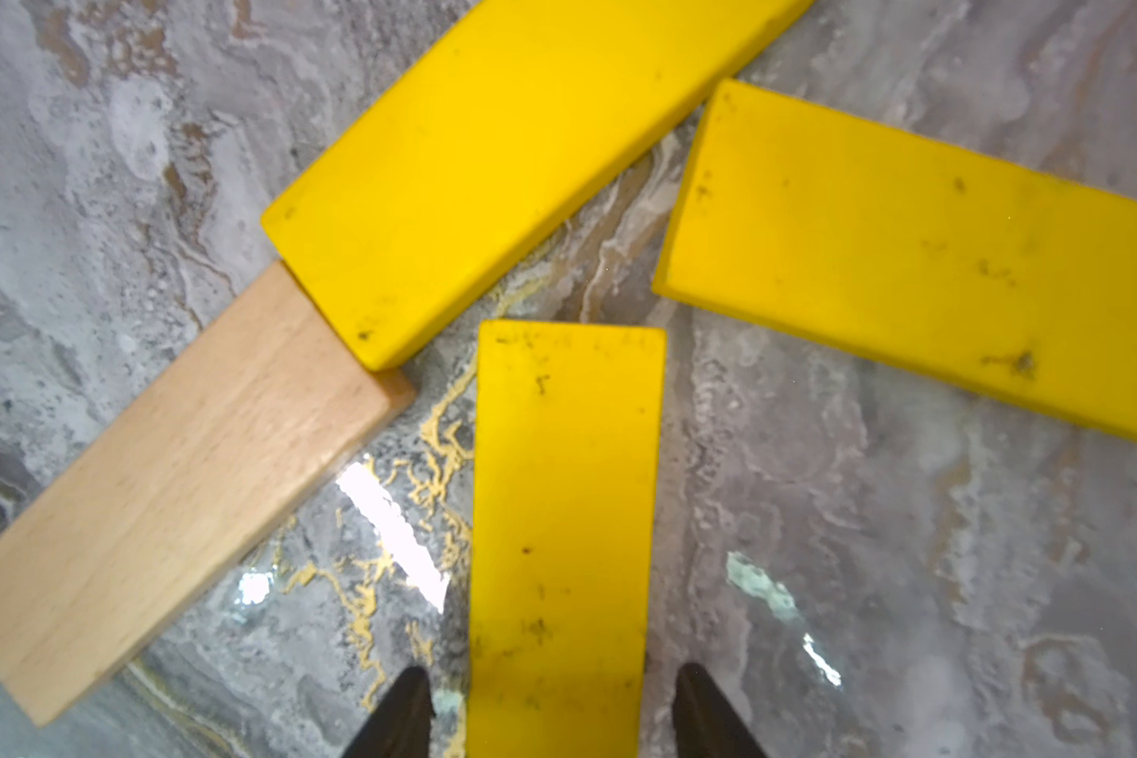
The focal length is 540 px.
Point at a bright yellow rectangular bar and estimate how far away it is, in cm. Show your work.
Pixel: (570, 383)
Edge pixels: (471, 594), (646, 603)
Size in the image = sqrt((646 - 471)^2 + (603 - 594)^2) = 175 px
Actual size: about 2.9 cm
Distance from the camera = focal length * actual size / size in the image = 540 * 2.9 / 175 = 8.9 cm
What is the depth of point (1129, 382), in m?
0.08
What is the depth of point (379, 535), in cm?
10.5
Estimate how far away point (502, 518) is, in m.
0.09
